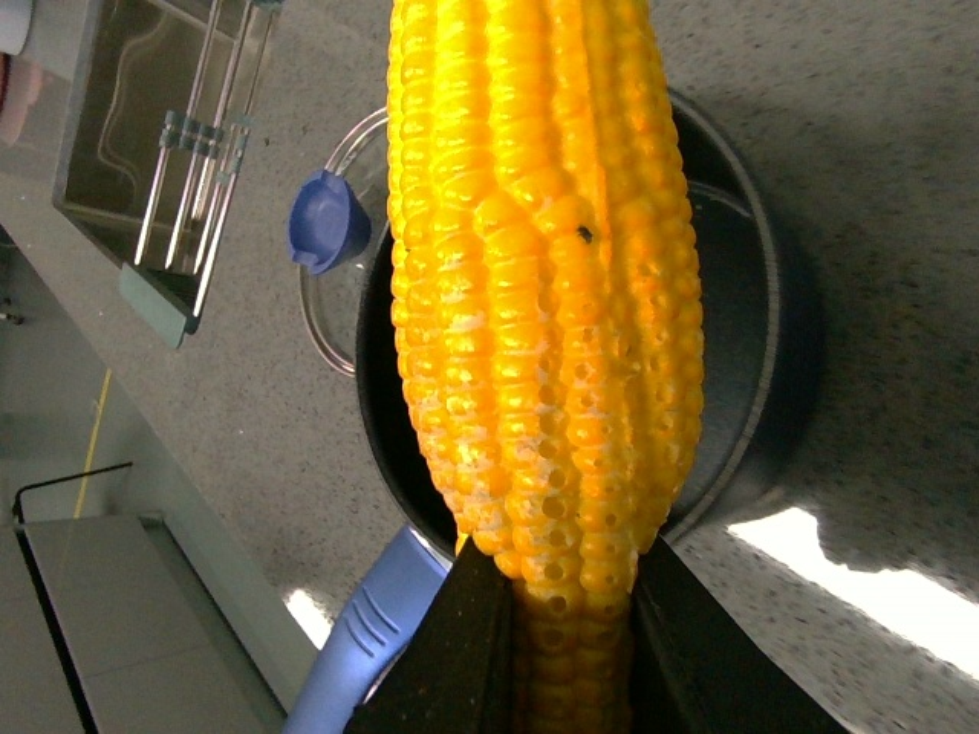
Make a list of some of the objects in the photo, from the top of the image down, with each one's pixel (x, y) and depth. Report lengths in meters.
1. metal dish rack: [214, 149], 0.564 m
2. blue plastic scoop: [328, 227], 0.334 m
3. glass pot lid: [329, 298], 0.405 m

